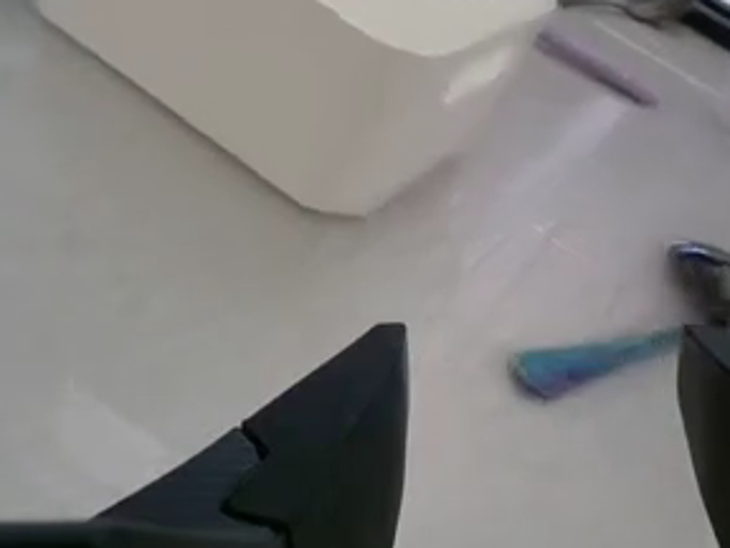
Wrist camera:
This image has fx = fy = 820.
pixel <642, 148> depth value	18.4 inches
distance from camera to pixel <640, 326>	13.5 inches
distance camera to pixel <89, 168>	12.2 inches
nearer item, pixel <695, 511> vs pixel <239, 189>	pixel <695, 511>
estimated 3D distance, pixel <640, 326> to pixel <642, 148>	6.5 inches
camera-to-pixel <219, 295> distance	11.2 inches
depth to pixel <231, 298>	11.2 inches
